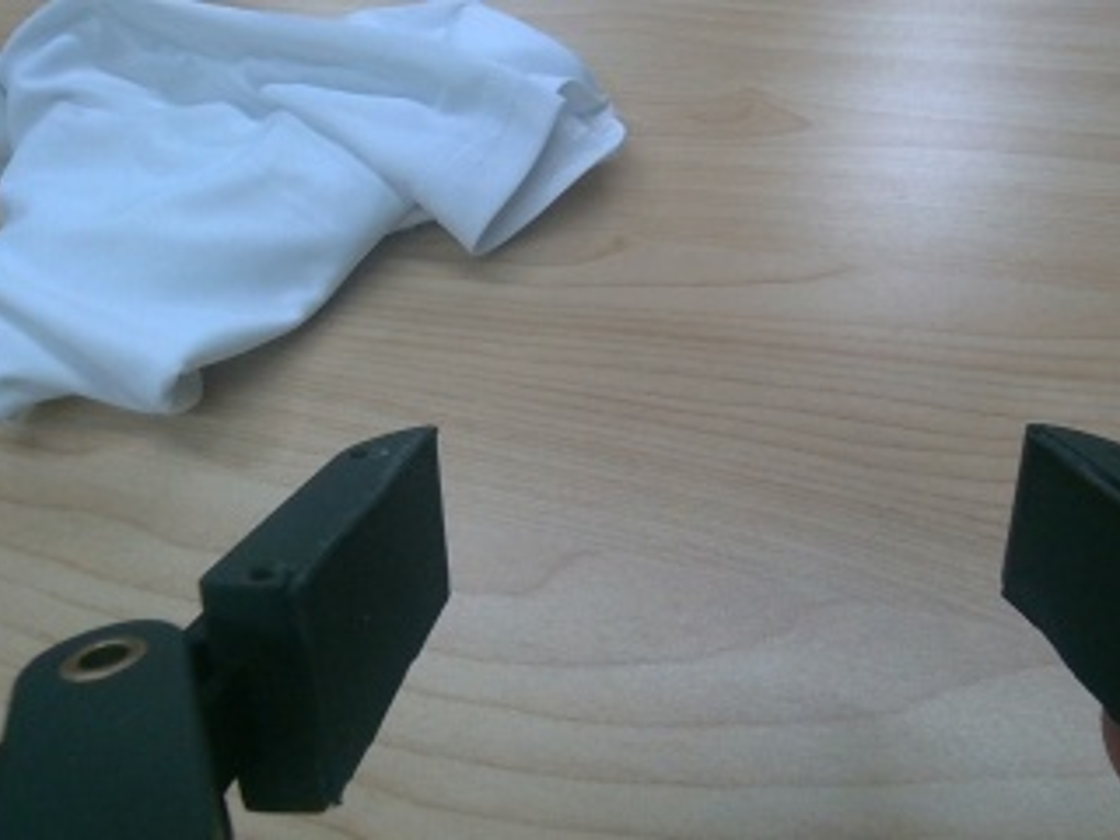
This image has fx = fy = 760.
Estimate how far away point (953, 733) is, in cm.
14.5
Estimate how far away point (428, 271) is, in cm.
22.2
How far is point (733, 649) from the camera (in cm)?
15.7
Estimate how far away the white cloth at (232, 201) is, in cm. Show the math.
Real size ≈ 15.8 cm
Edge pixels: (1, 211), (564, 187)
Apparent size = √((564 − 1)² + (211 − 187)²) = 564 px
Depth = focal length × real size ÷ apparent size = 760 × 15.8 ÷ 564 = 21.3 cm
